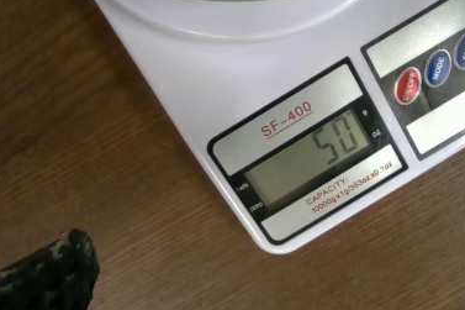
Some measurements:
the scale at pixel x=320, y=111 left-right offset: 0.012 metres right
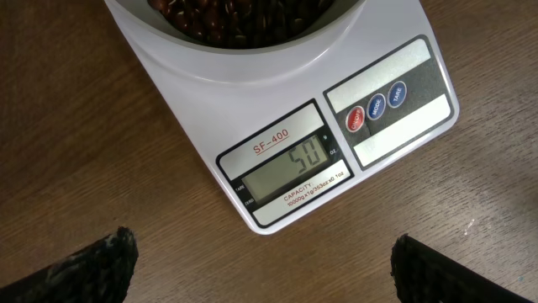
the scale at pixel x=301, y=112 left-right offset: 0.019 metres right
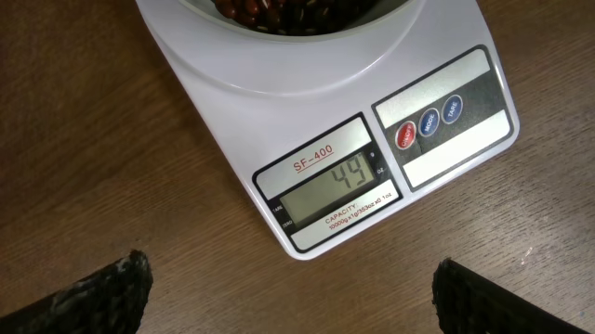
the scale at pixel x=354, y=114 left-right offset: 0.031 metres right
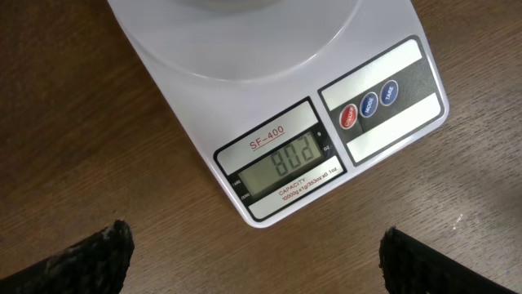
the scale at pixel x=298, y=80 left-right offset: 0.022 metres right
